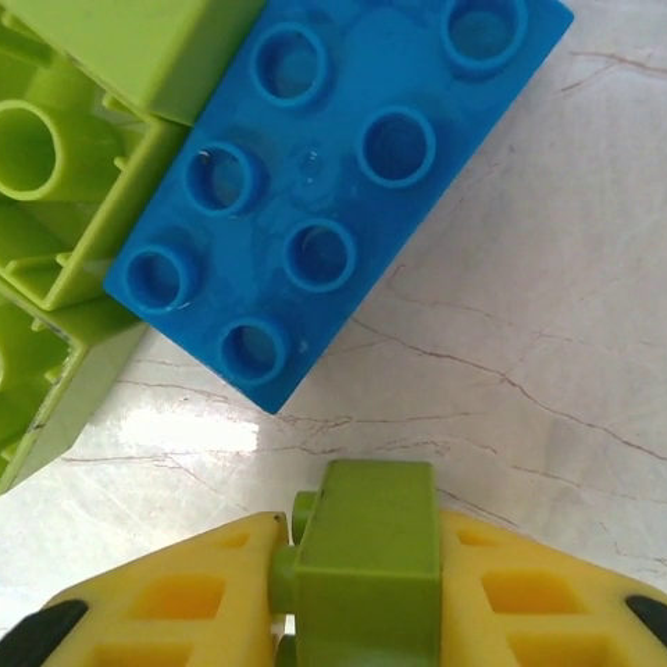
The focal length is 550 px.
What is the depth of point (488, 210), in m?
0.086
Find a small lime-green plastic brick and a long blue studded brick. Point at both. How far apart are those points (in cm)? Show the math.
Small lime-green plastic brick: at (357, 577), depth ≈ 6.9 cm
Long blue studded brick: at (352, 107), depth ≈ 6.7 cm
Offset across the image ≈ 5.8 cm
Depth offset = 6.9 − 6.7 = 0.2 cm
Straight-line distance = √(offset across the image² + depth offset²) = √(5.8² + 0.2²) = 5.8 cm
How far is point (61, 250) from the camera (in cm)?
8.6
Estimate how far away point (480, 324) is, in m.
0.091
